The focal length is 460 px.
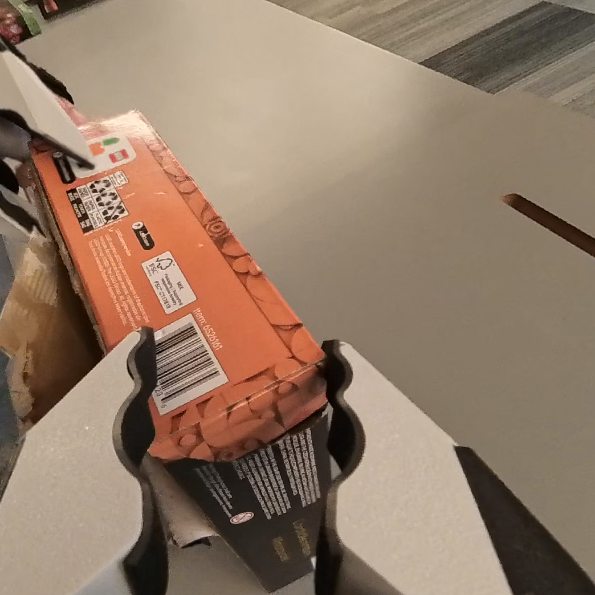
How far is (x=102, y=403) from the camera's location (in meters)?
0.097

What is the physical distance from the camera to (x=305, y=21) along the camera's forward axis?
3.675 feet

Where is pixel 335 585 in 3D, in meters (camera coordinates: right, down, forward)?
(0.006, 0.046, 0.066)

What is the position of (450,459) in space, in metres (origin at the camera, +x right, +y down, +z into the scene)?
(0.029, 0.032, 0.088)

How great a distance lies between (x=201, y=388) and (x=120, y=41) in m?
1.357

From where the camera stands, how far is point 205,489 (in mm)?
146

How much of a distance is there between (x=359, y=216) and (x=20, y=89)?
427 millimetres

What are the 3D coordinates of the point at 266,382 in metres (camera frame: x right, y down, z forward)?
(-0.010, 0.027, 0.133)

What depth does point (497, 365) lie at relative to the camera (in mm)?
427

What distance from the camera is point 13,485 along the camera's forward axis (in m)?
0.072

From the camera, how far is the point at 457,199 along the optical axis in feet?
1.931

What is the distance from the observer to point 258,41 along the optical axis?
109.5 cm

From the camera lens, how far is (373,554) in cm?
6.6

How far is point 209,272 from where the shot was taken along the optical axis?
0.548ft
